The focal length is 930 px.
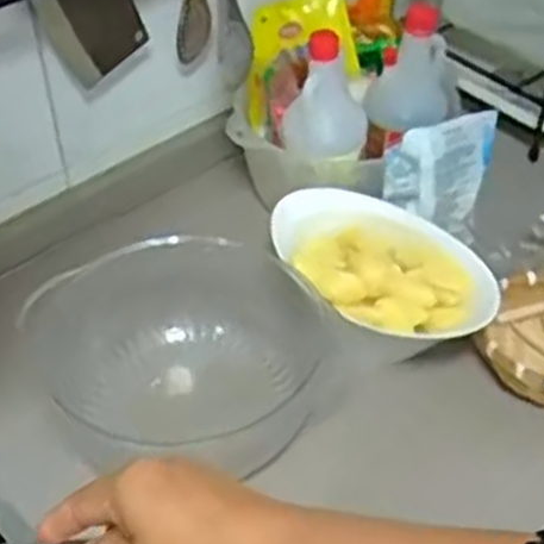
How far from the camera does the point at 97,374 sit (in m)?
0.88

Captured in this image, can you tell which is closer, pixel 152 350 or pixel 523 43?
pixel 152 350

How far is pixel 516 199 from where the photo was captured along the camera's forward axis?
110.5cm

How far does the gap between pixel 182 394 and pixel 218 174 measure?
28.5 cm

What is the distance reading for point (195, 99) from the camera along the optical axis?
1025 mm

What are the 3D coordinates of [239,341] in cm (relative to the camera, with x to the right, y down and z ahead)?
(-3.0, 6.4, 86.3)

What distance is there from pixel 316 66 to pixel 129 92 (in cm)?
21.3

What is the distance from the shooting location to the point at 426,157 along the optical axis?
909mm

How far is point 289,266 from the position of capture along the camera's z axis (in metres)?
0.85

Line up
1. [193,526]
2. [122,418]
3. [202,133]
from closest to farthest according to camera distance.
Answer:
[193,526]
[122,418]
[202,133]

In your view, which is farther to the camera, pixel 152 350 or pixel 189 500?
pixel 152 350

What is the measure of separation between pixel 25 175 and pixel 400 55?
39.8cm

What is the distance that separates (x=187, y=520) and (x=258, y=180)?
0.69 meters

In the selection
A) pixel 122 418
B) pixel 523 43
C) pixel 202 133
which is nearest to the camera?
pixel 122 418

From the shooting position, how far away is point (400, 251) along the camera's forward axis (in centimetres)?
88.1

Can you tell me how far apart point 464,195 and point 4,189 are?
1.534ft

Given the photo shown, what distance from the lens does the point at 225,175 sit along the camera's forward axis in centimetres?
104.8

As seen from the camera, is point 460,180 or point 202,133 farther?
point 202,133

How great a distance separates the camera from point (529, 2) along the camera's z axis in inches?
48.54

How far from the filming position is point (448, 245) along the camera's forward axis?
0.86m

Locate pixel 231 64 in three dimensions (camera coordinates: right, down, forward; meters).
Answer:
(-0.041, -0.208, 0.949)

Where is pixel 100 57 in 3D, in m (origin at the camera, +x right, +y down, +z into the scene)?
(-0.169, -0.211, 0.930)

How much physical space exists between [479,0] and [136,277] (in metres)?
0.70
